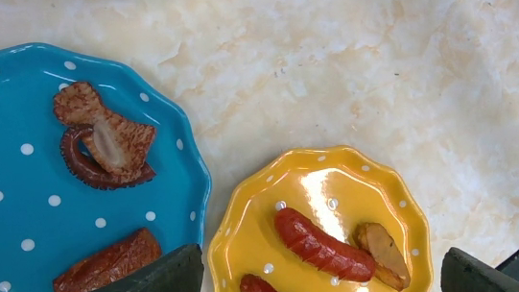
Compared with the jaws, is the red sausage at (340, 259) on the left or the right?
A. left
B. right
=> B. right
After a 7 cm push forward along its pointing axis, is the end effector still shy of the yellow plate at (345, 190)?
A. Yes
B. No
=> A. Yes
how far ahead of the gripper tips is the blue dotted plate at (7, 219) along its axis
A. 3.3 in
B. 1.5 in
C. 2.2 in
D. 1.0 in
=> A. 3.3 in
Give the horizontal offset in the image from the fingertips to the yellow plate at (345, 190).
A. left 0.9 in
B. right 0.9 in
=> B. right 0.9 in
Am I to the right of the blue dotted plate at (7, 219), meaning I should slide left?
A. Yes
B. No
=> A. Yes
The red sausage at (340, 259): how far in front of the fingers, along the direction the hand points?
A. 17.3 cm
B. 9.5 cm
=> B. 9.5 cm
